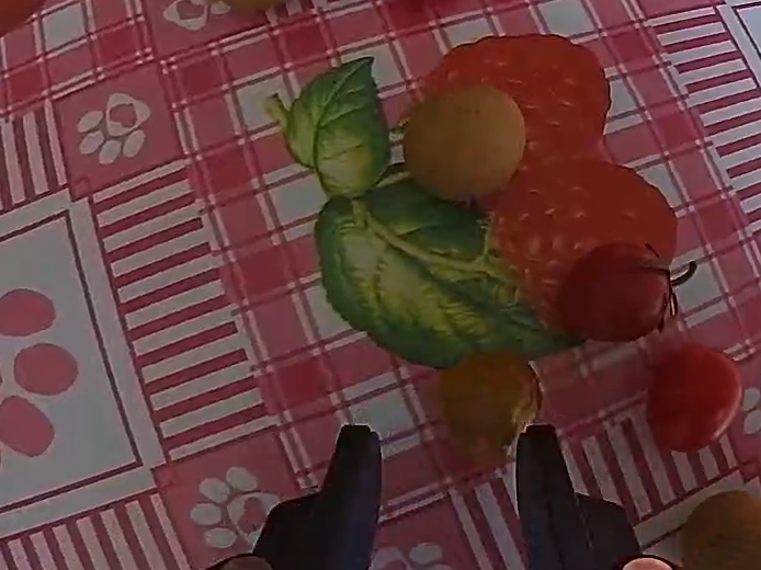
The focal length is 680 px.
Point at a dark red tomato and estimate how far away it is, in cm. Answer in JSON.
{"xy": [615, 291], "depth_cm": 13.8}
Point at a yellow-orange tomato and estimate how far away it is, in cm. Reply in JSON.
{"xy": [488, 400], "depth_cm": 13.7}
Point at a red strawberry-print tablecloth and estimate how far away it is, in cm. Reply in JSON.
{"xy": [179, 291], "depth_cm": 14.1}
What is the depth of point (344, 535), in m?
0.088
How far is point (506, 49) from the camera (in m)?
0.164
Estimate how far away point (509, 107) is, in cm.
13.8
